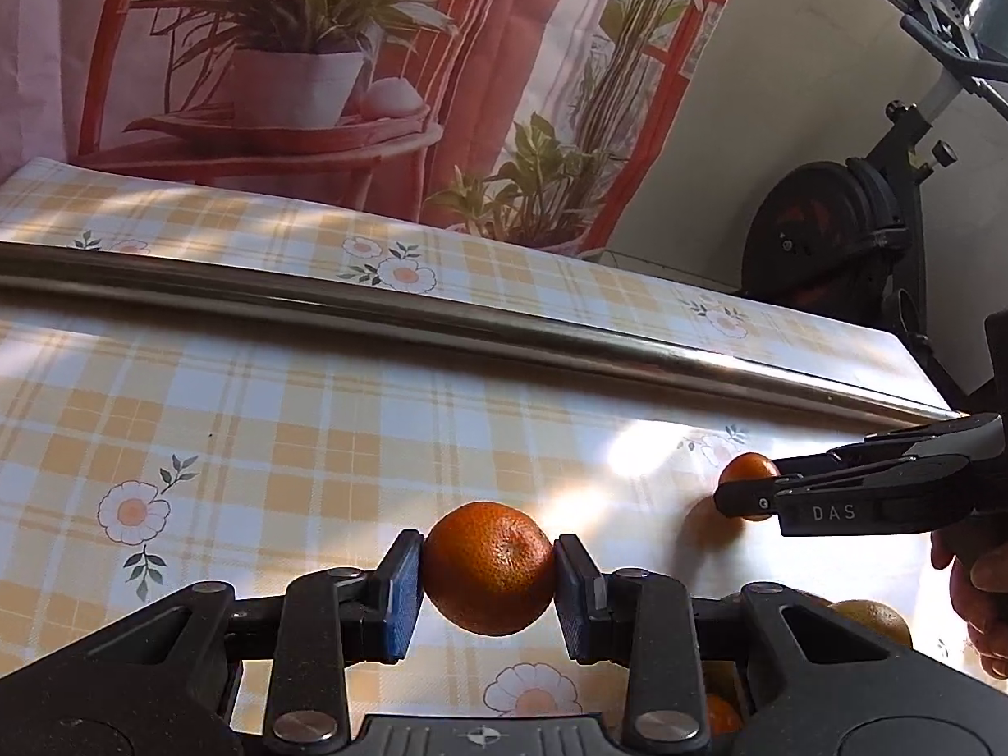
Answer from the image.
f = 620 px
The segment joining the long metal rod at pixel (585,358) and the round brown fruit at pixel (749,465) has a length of 112 millimetres.
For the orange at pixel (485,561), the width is 30 millimetres.
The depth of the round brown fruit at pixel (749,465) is 309 millimetres.
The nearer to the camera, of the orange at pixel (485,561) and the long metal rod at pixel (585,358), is the orange.
